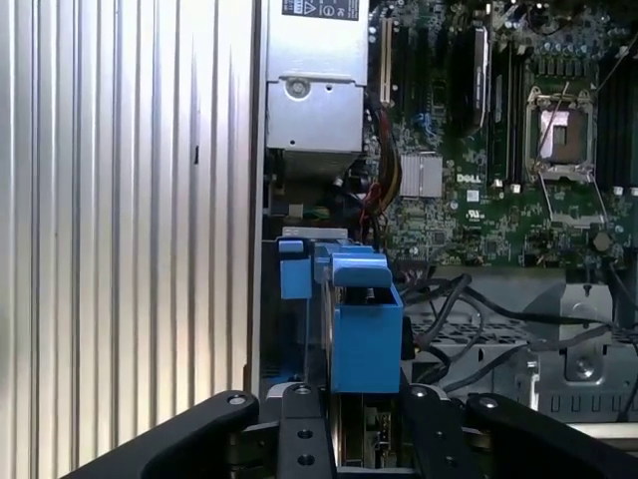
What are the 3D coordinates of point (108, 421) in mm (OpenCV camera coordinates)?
(-212, 178, 394)

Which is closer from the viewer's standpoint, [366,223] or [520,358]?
[520,358]

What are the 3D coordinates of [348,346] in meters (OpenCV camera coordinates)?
(0.009, 0.029, 0.112)

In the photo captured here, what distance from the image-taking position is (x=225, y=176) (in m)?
0.408

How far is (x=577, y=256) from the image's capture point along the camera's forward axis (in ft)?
1.412

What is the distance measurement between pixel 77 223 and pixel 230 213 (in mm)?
154

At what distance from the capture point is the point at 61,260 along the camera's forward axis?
38.9cm

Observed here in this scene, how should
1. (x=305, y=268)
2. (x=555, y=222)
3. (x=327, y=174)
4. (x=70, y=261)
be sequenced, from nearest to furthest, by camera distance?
(x=305, y=268), (x=327, y=174), (x=70, y=261), (x=555, y=222)

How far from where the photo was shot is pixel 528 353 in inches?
11.27

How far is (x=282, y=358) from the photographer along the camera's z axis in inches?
13.55

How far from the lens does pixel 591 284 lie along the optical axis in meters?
0.347

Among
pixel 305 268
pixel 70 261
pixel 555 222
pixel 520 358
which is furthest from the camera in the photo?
pixel 555 222

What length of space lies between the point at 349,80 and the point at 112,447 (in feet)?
1.344

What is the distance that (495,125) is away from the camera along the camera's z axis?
40.6cm

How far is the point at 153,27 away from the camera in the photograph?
1.309 ft

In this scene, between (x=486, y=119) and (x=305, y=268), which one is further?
(x=486, y=119)

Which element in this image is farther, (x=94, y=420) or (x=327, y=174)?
(x=94, y=420)

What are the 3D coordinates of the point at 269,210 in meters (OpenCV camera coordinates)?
(-0.034, -0.024, 0.276)

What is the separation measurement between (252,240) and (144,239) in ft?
0.648

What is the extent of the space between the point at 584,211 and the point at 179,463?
0.482m

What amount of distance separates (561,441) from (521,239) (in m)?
0.386

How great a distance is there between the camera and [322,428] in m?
0.095

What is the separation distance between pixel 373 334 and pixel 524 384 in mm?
238
